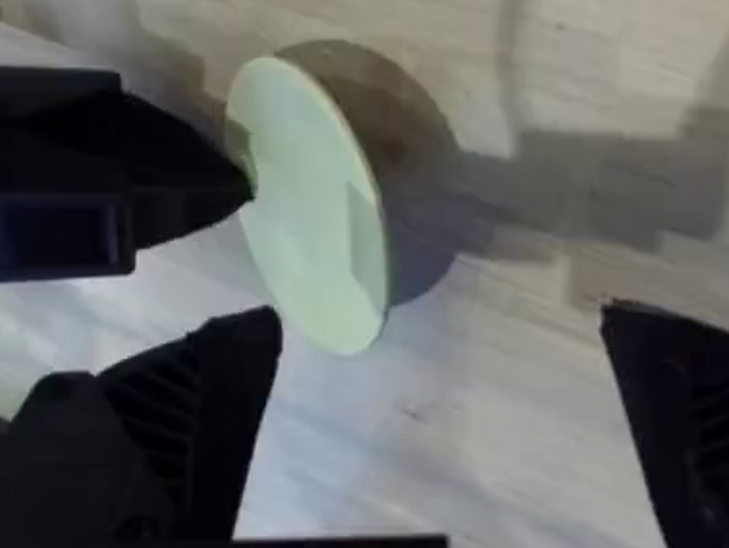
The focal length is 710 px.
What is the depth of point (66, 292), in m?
0.394
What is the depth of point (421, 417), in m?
0.333
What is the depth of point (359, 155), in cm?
22.3
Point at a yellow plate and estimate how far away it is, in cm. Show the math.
Position in the image: (315, 217)
Edges: (260, 58), (357, 351)
Apparent size = sqrt((357 - 260)**2 + (351 - 58)**2) = 309 px
True size ~ 11.2 cm
Depth = focal length * true size / apparent size = 710 * 11.2 / 309 = 25.7 cm
